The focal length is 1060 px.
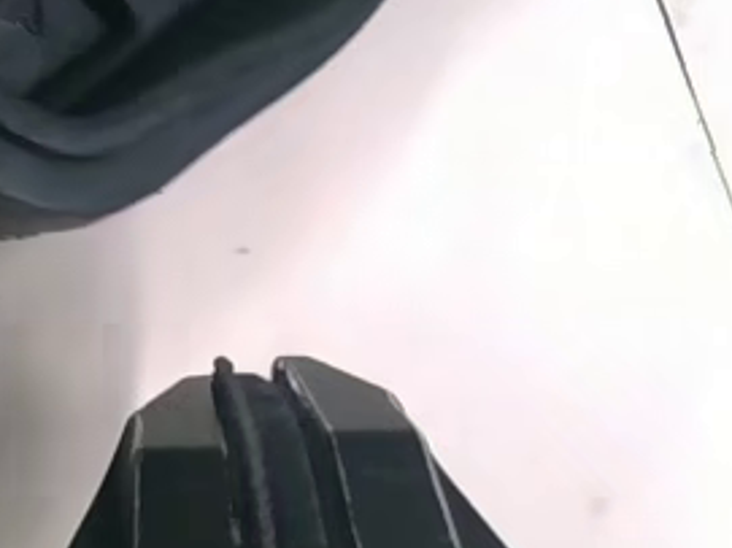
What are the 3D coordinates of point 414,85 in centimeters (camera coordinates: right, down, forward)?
(0.6, -2.6, 14.8)

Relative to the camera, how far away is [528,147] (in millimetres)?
157

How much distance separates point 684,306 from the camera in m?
0.171

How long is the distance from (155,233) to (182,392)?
1.47 inches

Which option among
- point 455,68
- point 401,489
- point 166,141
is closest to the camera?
point 401,489

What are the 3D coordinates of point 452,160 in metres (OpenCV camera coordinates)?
(0.011, -0.015, 0.149)

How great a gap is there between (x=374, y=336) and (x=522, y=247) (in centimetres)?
2.9

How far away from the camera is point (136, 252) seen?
0.121 m

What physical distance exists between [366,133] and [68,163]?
0.190 feet

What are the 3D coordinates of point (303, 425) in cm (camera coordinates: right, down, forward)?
(-0.5, 1.1, 7.9)

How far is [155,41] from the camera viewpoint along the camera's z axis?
0.109m

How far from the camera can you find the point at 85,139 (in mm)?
92

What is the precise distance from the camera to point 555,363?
0.508ft

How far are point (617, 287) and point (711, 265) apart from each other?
0.021m

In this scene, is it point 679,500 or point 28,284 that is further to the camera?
point 679,500

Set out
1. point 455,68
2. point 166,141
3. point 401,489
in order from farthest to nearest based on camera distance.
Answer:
point 455,68 > point 166,141 > point 401,489

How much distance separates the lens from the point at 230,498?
7.0 centimetres

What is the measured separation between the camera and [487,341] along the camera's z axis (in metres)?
0.148

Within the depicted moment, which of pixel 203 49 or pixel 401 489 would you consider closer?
pixel 401 489

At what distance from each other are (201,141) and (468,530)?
1.79 inches

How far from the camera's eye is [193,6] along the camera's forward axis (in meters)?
0.115

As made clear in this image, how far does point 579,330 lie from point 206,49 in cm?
7.7
